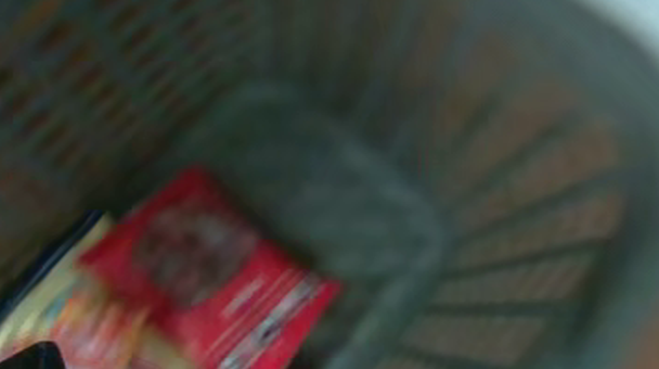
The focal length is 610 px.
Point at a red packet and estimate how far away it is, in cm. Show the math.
Position in the image: (186, 260)
Edge pixels: (140, 208), (291, 359)
Span in pixels = √((291 − 140)² + (359 − 208)²) = 214 px
True span ≈ 15.2 cm
Distance = focal length × true span ÷ span in pixels = 610 × 15.2 ÷ 214 = 43.3 cm
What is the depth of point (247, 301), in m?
0.414
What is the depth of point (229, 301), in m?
0.412
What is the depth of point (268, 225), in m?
0.470
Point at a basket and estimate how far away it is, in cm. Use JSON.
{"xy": [218, 2], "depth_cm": 37.5}
